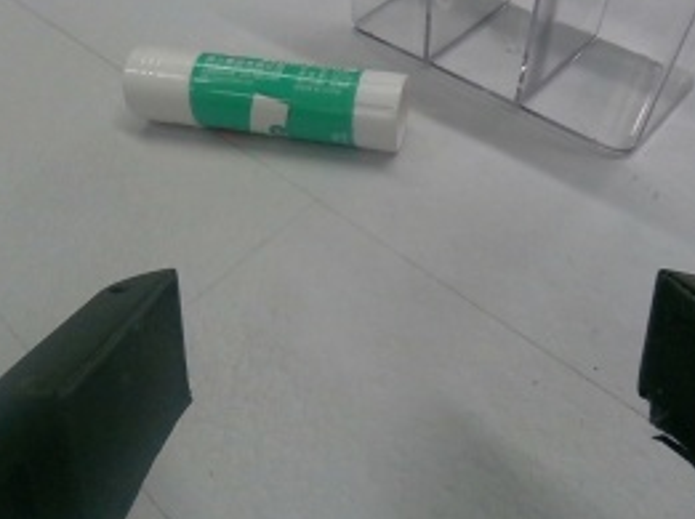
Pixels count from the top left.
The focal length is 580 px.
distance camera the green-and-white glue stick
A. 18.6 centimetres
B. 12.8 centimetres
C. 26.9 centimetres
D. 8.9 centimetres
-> A
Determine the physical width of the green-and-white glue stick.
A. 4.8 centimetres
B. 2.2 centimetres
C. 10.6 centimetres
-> B
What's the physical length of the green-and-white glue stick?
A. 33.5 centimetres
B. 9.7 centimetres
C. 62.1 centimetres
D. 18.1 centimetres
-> B
